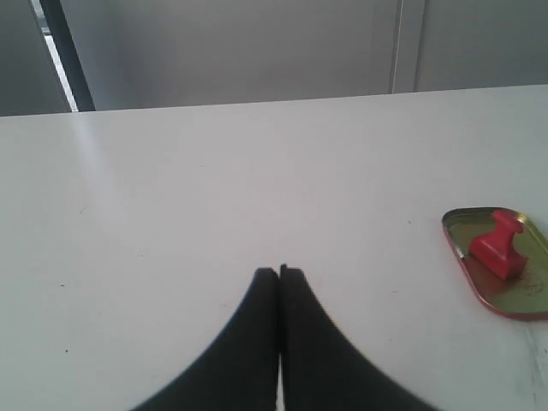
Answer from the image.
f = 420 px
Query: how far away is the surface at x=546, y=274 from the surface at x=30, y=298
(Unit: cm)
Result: I'd say 45.2 centimetres.
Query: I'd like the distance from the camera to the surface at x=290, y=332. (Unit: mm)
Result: Depth: 84 millimetres.
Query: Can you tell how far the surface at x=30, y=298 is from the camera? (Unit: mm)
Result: That's 382 millimetres.
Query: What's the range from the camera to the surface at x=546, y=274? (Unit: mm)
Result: Roughly 364 millimetres.
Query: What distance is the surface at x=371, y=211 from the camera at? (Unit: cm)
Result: 46.0 centimetres, roughly.
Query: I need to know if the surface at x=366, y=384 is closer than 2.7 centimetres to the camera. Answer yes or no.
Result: No
